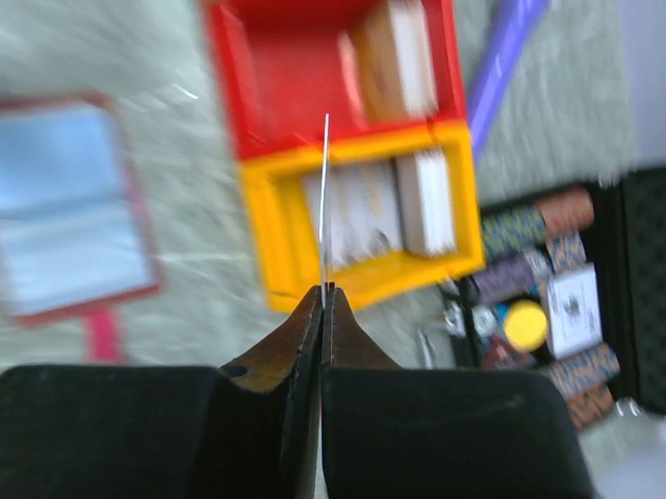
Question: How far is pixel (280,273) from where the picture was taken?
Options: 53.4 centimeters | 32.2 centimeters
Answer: 32.2 centimeters

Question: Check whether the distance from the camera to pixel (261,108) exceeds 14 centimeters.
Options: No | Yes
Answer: Yes

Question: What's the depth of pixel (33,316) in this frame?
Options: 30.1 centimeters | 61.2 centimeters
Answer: 30.1 centimeters

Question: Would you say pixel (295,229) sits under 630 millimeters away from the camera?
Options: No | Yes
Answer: Yes

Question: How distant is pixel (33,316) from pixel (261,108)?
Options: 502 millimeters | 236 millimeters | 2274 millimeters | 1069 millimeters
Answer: 236 millimeters

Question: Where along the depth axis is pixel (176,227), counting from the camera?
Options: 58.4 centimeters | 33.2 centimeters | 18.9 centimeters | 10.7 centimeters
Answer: 33.2 centimeters

